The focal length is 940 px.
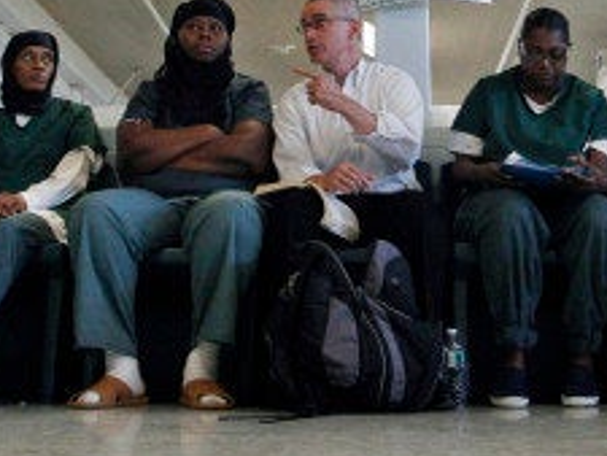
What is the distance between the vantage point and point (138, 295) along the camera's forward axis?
2690 millimetres

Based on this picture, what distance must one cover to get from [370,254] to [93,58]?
29.5 feet

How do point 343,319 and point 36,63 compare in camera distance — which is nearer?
point 343,319

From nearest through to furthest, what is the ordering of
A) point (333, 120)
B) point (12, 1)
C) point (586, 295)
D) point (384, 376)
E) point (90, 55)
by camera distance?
point (384, 376) → point (586, 295) → point (333, 120) → point (12, 1) → point (90, 55)

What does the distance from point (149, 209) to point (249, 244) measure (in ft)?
1.09

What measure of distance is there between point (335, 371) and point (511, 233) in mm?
652

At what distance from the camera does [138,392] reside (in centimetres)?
237

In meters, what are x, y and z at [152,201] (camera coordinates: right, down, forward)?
(-0.40, -0.08, 2.57)

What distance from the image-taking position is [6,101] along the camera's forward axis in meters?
2.99

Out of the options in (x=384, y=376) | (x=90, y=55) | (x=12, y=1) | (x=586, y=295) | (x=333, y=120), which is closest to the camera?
(x=384, y=376)

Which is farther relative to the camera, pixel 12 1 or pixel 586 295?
pixel 12 1

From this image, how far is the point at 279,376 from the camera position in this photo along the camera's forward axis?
2045mm

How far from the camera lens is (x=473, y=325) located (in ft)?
8.53

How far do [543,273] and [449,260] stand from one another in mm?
273

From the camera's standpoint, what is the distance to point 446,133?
2946mm

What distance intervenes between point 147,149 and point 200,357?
2.37 ft

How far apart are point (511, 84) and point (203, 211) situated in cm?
102

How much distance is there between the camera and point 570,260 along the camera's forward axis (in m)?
2.35

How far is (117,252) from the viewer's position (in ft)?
7.91

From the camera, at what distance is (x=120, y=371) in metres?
2.36

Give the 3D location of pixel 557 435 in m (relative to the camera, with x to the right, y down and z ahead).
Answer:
(0.39, 0.32, 1.44)

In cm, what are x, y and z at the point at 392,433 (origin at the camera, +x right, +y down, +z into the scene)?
(14, 32, 151)
